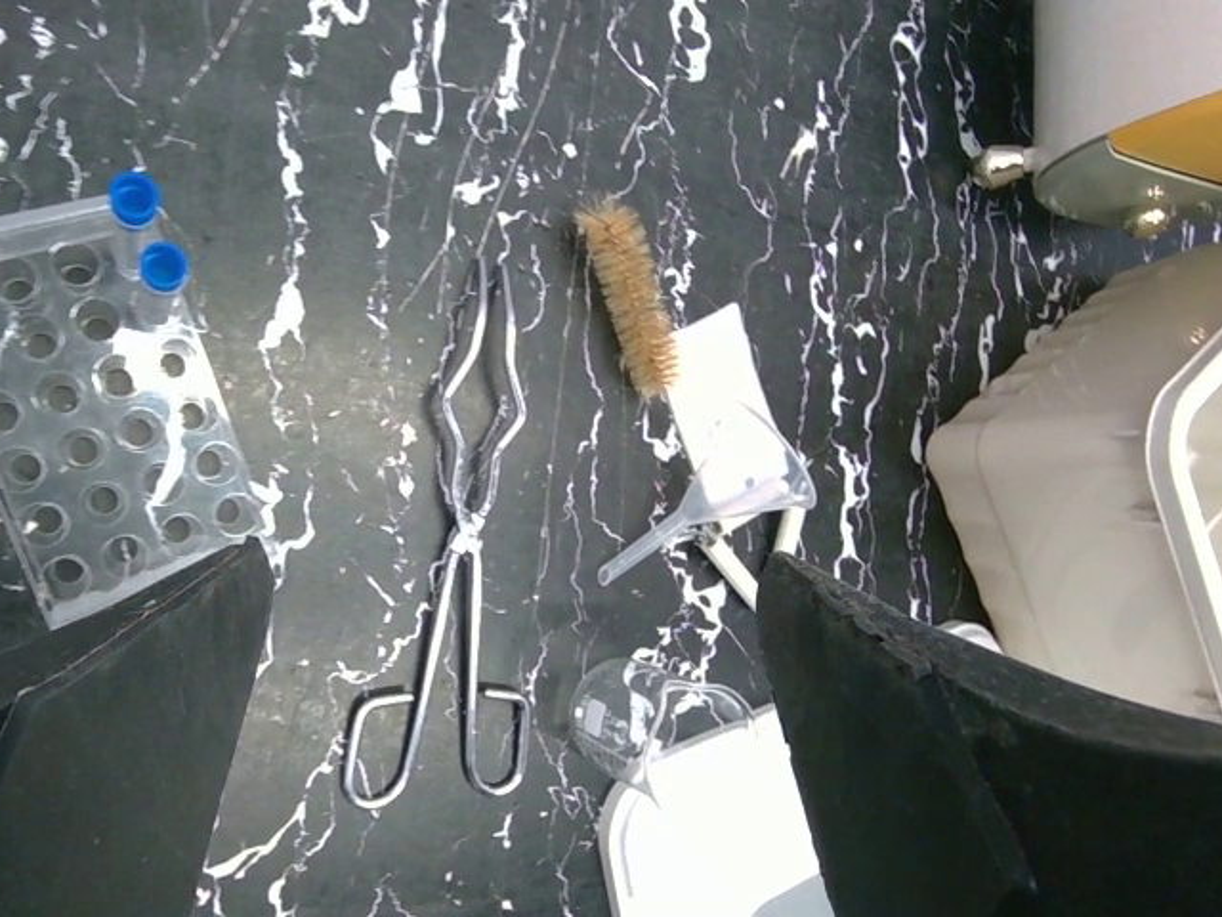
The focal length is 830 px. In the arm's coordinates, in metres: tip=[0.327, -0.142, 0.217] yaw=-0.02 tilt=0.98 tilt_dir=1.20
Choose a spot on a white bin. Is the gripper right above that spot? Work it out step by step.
White bin: at (1138, 463)
Spot straight below the gripper: (283, 517)
Offset right in the picture: about 0.346 m
Offset up in the picture: about 0.023 m
Picture right, in the arm's axes = (cos(yaw), sin(yaw)) = (cos(-0.02), sin(-0.02)) = (1.000, -0.020)
Picture up, in the arm's axes = (-sin(yaw), cos(yaw)) = (0.020, 1.000)
Move = offset right * picture right + offset up * picture up = 0.346 * (1.000, -0.020) + 0.023 * (0.020, 1.000) = (0.346, 0.016) m
Goal = tip + move = (0.327, -0.142) + (0.346, 0.016) = (0.673, -0.126) m
Distance to move = sqrt(0.346^2 + 0.016^2) = 0.346 m
Lined up (within 0.02 m)? 0.346 >= 0.02, so no
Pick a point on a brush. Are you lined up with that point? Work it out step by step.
Brush: at (610, 224)
Spot straight below the gripper: (283, 517)
Offset right in the picture: about 0.136 m
Offset up in the picture: about 0.129 m
Picture right, in the arm's axes = (cos(yaw), sin(yaw)) = (cos(-0.02), sin(-0.02)) = (1.000, -0.020)
Picture up, in the arm's axes = (-sin(yaw), cos(yaw)) = (0.020, 1.000)
Move = offset right * picture right + offset up * picture up = 0.136 * (1.000, -0.020) + 0.129 * (0.020, 1.000) = (0.139, 0.126) m
Goal = tip + move = (0.327, -0.142) + (0.139, 0.126) = (0.466, -0.016) m
Distance to move = sqrt(0.139^2 + 0.126^2) = 0.188 m
Lined up (within 0.02 m)? 0.188 >= 0.02, so no
